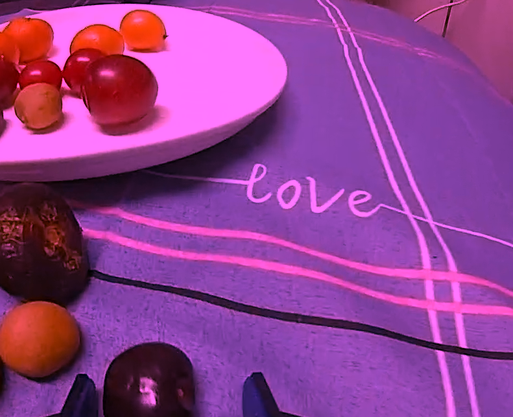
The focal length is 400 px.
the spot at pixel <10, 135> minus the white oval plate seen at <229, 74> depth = -0.07 m
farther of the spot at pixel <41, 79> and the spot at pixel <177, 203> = The spot at pixel <41, 79>
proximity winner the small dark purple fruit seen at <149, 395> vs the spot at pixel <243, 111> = The small dark purple fruit seen at <149, 395>
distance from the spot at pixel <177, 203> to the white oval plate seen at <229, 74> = 0.13 m
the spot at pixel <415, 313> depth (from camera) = 0.15 m
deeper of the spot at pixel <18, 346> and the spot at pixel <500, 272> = The spot at pixel <500, 272>
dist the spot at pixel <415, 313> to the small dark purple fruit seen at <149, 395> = 0.11 m
